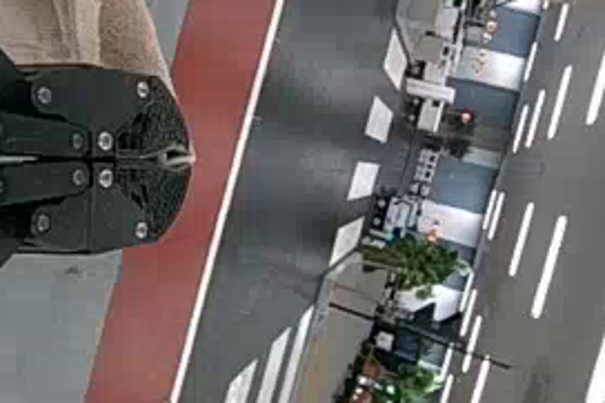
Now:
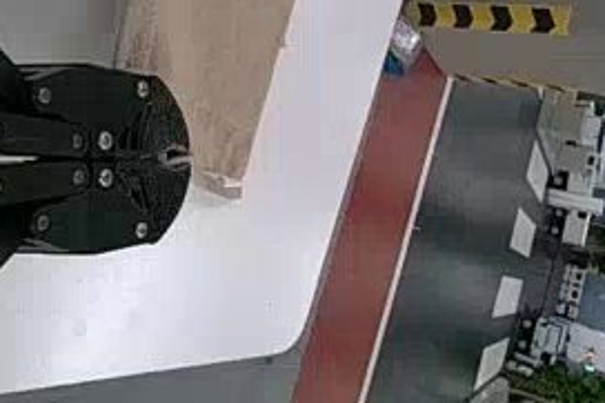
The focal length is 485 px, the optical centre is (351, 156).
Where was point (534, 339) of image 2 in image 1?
[387, 216]
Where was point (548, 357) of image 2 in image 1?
[399, 231]
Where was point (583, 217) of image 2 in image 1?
[437, 105]
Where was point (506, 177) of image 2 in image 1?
[360, 65]
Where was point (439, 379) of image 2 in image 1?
[295, 258]
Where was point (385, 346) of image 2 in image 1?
[228, 238]
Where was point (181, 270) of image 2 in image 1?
out of view
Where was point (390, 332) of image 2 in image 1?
[232, 224]
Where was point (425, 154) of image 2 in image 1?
[265, 39]
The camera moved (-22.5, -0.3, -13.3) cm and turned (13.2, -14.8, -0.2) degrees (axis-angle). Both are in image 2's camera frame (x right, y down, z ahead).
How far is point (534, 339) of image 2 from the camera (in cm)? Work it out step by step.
In image 1: (387, 216)
Lens distortion: small
With the camera's turn undone = (387, 216) rotated by (-13.2, 14.8, 0.2) degrees = (525, 343)
Shift in x = 525 - 534 = -9 px, too small to triangulate
Estimated depth ≈ 842.7 cm
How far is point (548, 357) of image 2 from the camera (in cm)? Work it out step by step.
In image 1: (399, 231)
Lens distortion: small
With the camera's turn undone = (399, 231) rotated by (-13.2, 14.8, 0.2) degrees = (540, 362)
Shift in x = 540 - 548 = -8 px, too small to triangulate
Estimated depth ≈ 838.4 cm
